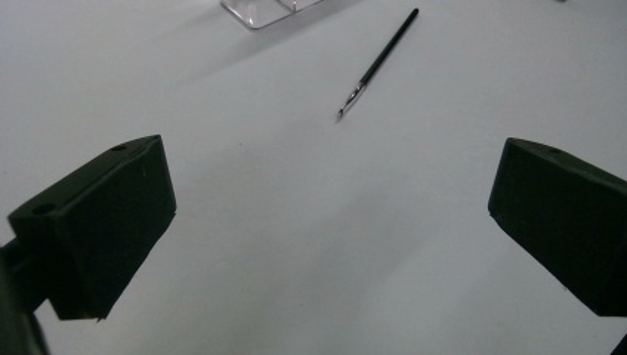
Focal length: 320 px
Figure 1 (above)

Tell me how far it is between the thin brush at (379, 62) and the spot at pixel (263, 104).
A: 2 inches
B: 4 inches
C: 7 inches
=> B
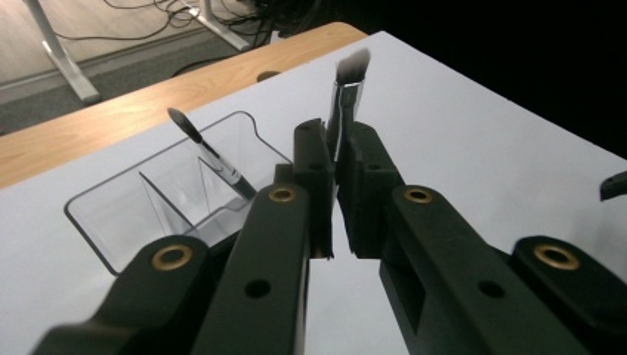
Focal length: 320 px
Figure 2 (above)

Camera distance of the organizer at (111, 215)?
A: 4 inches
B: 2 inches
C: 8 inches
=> C
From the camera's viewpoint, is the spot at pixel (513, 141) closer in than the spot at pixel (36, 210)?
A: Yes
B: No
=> B
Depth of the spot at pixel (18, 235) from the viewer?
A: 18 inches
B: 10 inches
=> B
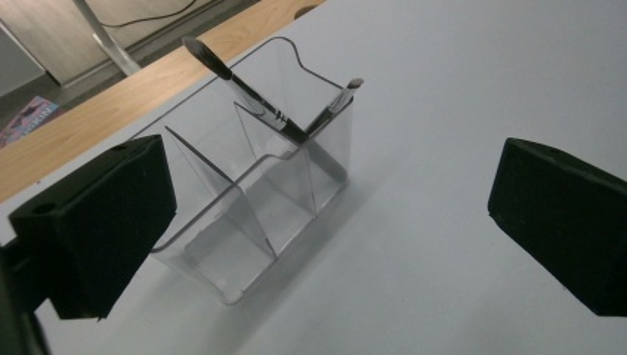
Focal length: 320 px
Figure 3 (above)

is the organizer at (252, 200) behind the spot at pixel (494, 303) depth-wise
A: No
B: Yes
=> A
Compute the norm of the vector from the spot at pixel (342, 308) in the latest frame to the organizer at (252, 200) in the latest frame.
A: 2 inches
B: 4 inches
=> B
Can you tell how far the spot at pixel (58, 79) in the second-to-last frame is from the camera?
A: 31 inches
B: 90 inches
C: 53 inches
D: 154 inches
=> C
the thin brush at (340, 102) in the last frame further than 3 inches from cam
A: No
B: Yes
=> B
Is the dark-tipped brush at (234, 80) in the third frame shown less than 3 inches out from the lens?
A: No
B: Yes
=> A
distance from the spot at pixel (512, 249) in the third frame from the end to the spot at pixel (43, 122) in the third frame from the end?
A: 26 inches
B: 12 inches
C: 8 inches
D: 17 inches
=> B
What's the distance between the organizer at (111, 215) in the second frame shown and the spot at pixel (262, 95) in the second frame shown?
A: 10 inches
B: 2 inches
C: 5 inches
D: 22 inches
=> A
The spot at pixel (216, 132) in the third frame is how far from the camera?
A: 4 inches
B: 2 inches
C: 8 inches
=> C
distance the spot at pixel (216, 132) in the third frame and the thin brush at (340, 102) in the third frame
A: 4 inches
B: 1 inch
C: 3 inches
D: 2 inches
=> C
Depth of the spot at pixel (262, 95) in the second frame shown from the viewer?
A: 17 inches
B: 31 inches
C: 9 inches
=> A
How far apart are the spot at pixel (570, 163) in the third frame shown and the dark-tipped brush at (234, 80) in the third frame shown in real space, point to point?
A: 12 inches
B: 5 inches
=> B
